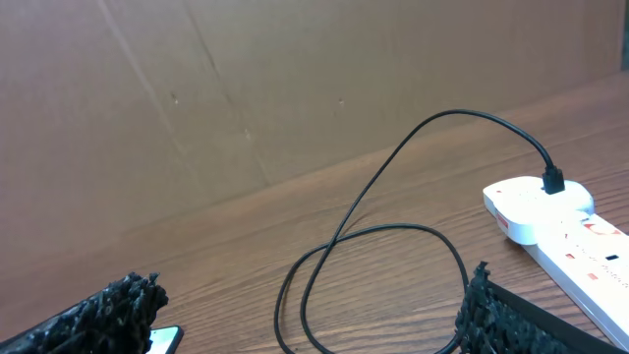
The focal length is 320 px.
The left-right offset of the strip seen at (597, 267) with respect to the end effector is 21.5 cm to the right.
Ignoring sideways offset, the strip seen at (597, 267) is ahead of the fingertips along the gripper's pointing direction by 11.8 cm.
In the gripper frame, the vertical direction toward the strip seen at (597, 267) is down.
